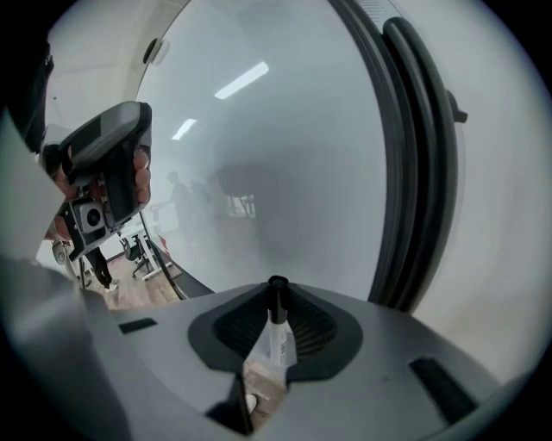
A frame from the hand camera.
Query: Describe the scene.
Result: A wide fisheye view shows a large glossy white surface beside thick black vertical strips. On the left, a hand holds a grey and black device with a camera-like lens. Part of a gripper fills the bottom, and a room with a wood-look floor shows behind on the left.
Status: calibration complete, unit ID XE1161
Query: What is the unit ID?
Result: XE1161
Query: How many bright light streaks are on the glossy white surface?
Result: There are two bright light streaks on it.
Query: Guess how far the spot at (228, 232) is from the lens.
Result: Estimated at 16.3cm.
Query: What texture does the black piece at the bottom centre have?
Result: It has fine ridged lines across its surface.
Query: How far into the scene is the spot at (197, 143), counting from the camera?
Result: 14.4cm.
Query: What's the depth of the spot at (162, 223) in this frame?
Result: About 33.6cm.
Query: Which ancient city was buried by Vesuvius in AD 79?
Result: Pompeii was buried when Vesuvius erupted in AD 79.
